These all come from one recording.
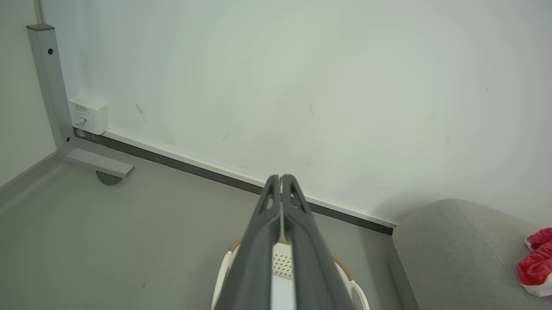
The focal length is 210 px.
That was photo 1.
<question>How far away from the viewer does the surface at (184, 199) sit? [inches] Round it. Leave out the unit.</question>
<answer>26</answer>
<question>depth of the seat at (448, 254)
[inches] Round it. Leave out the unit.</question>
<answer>20</answer>
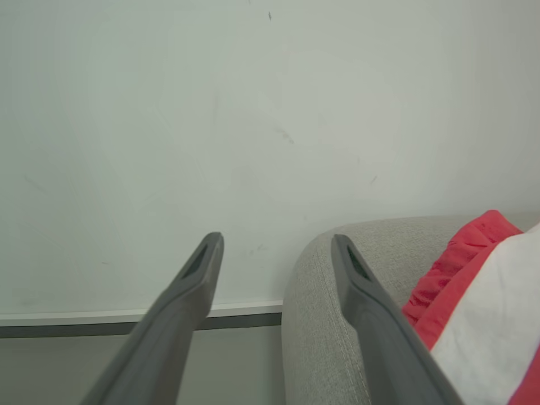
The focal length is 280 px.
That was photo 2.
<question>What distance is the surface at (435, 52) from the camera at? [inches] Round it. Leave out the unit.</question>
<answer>16</answer>
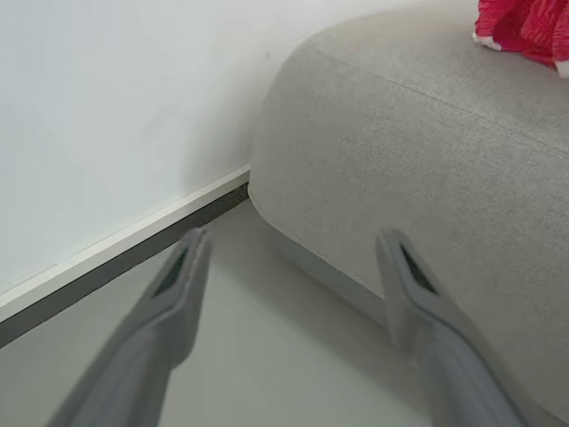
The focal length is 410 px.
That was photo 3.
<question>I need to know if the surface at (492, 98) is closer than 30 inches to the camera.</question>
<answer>Yes.</answer>
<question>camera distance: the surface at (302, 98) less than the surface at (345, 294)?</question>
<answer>Yes.</answer>
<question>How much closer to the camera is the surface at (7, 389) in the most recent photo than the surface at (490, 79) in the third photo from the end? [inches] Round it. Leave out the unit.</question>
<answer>3</answer>
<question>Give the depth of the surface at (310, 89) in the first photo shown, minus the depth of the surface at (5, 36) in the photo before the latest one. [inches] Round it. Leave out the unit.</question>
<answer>7</answer>
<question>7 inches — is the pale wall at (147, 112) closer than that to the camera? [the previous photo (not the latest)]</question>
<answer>No.</answer>
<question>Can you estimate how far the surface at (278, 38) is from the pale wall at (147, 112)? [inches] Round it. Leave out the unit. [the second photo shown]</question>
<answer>9</answer>
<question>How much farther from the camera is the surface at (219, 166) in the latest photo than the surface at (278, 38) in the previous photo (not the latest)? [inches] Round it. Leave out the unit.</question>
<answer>9</answer>
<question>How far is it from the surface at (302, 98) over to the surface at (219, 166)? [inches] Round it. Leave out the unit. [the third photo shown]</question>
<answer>9</answer>
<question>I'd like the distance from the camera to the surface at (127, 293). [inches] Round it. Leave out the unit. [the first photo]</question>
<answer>17</answer>
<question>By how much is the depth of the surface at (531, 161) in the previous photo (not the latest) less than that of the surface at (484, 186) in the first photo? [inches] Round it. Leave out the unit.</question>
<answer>9</answer>
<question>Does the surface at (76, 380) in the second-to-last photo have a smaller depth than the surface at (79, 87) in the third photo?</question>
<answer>No.</answer>
